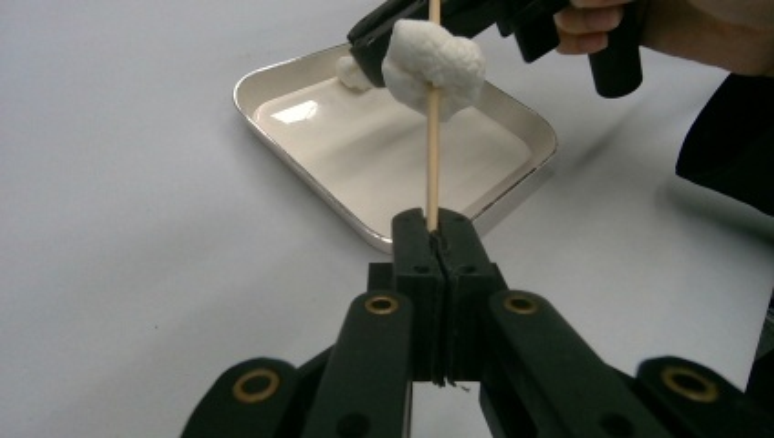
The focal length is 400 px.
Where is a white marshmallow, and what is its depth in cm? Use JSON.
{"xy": [437, 59], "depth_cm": 10.2}
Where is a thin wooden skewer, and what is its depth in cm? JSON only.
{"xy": [433, 95], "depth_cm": 11.5}
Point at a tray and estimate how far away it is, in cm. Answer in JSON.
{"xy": [345, 135], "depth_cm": 23.1}
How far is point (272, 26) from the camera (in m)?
0.301
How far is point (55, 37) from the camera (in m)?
0.247
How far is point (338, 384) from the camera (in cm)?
5.3
